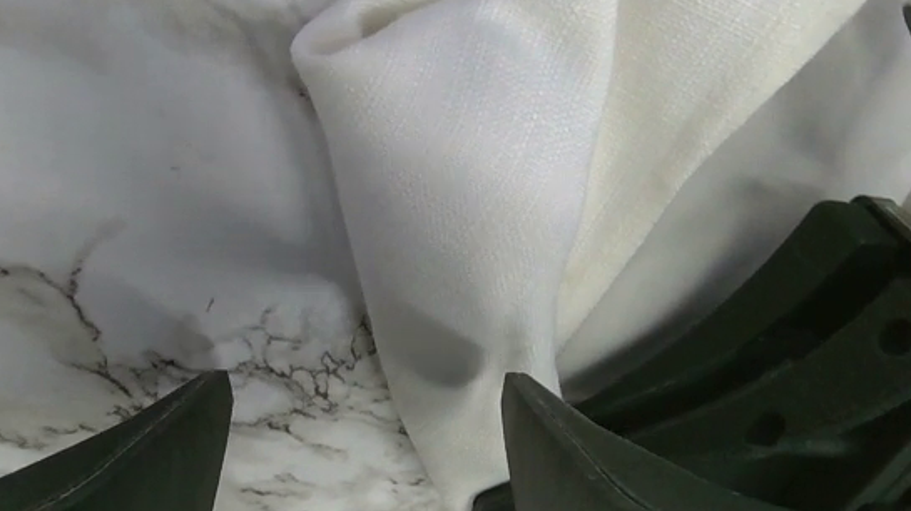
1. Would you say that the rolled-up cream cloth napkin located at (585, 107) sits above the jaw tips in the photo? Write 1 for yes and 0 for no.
1.
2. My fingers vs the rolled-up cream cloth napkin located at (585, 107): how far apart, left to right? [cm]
Should be 4.6cm to the right.
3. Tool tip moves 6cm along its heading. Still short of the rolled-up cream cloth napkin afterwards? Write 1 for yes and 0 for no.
0
